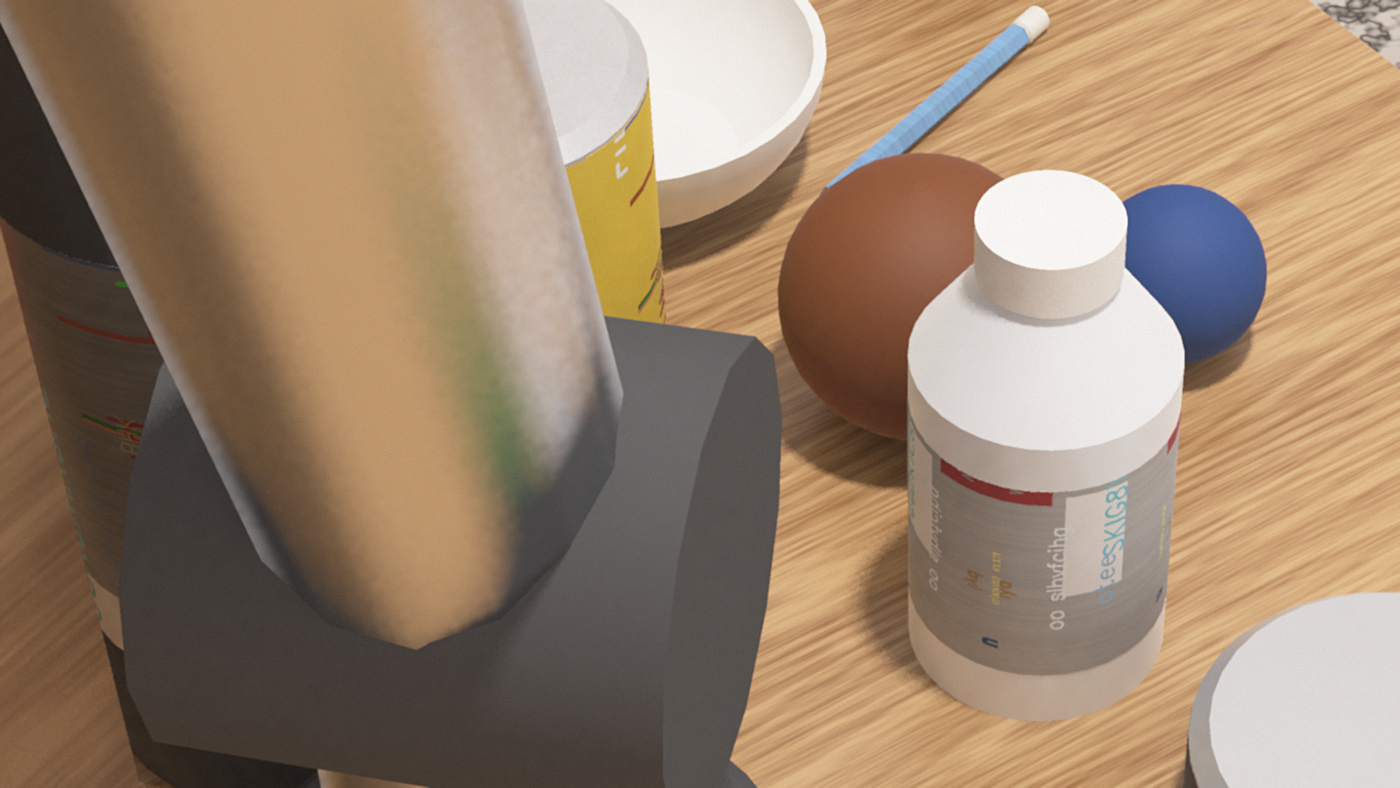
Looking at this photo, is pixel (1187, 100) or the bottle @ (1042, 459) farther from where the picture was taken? Pixel (1187, 100).
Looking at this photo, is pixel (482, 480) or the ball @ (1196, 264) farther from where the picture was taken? The ball @ (1196, 264).
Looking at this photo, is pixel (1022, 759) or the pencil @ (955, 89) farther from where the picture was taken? The pencil @ (955, 89).
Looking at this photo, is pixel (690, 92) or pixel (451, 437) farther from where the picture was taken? Pixel (690, 92).
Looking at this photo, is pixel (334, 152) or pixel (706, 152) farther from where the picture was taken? Pixel (706, 152).
